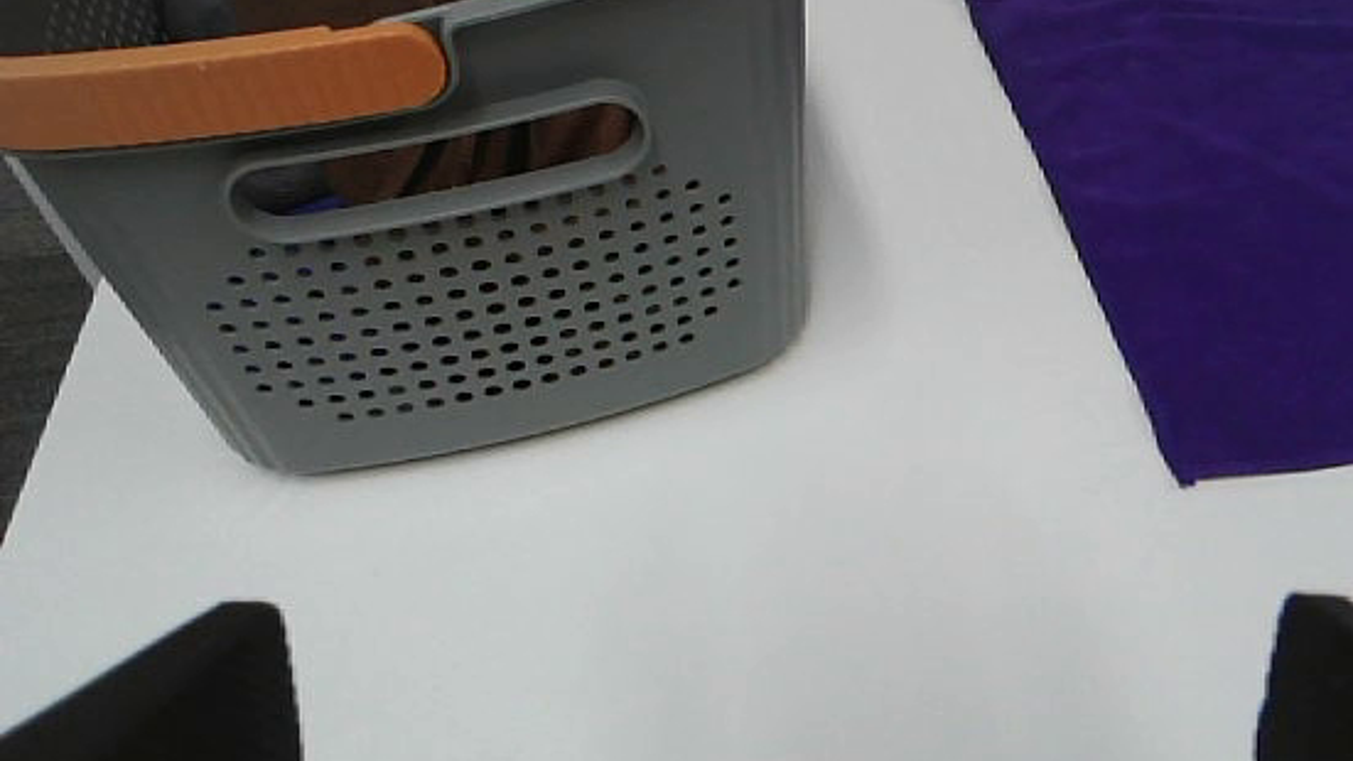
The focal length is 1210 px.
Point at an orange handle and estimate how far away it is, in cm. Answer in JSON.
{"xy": [313, 74], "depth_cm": 30.9}
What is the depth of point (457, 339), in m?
0.41
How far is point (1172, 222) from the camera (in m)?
0.52
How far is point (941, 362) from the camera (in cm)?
48.0
